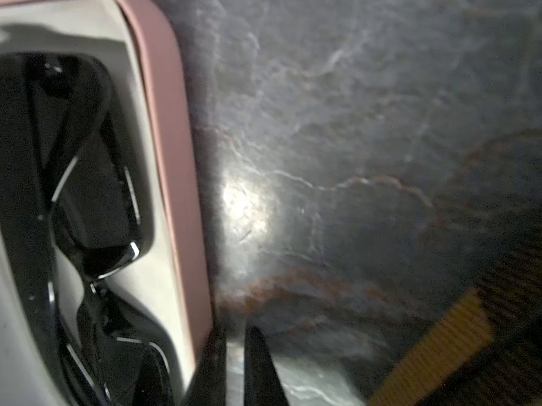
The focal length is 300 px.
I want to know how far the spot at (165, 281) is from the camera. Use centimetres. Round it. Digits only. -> 9
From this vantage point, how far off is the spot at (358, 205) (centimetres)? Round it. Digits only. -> 7
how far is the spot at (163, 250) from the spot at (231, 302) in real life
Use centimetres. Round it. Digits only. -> 3
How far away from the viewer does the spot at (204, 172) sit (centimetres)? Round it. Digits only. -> 8
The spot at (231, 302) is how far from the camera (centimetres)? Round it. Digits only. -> 10
